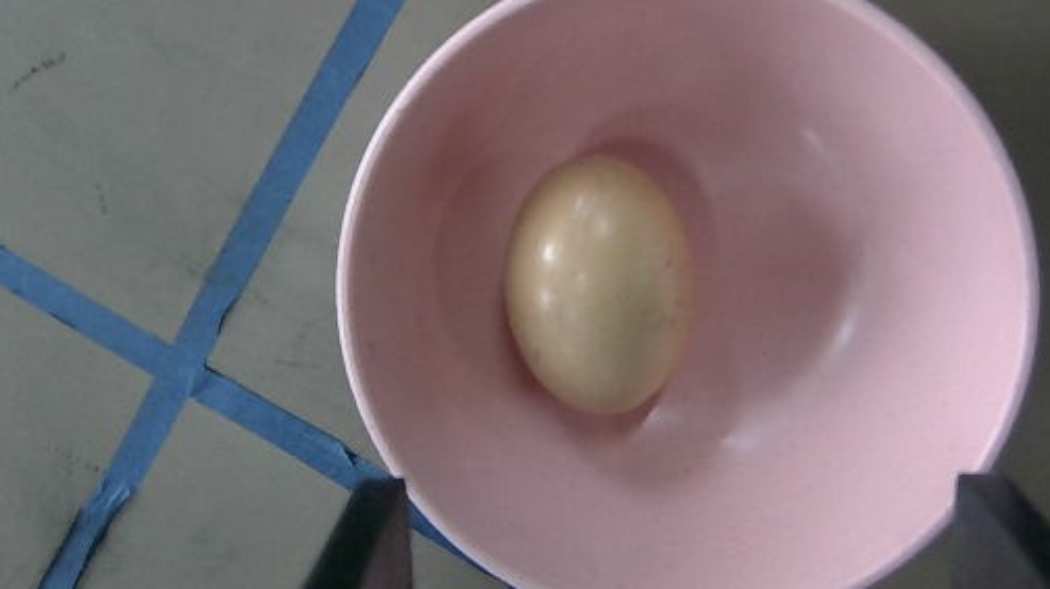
If each had a box made to fit it snugly and you swapped their boxes, which would rattle around loosely, the egg at (598, 286) or the pink bowl at (838, 177)? -> the egg
In a largest-first ranking, would it be wrong to place the egg at (598, 286) ahead of the pink bowl at (838, 177)? -> yes
